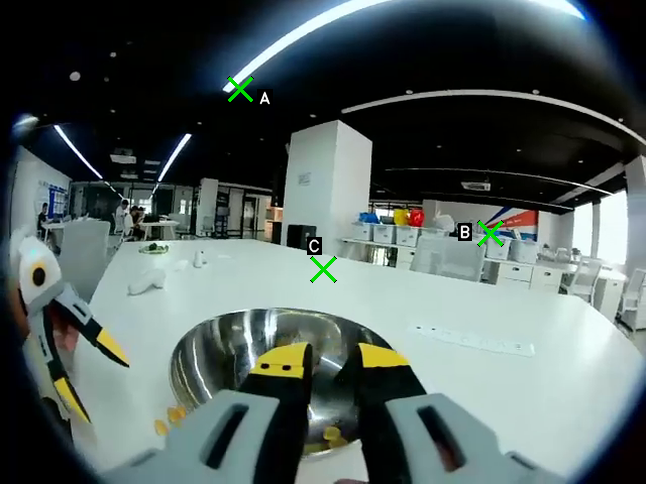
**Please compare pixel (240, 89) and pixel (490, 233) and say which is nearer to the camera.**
pixel (490, 233)

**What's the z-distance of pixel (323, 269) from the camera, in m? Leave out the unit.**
0.94

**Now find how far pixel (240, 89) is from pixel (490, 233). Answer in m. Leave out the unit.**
3.58

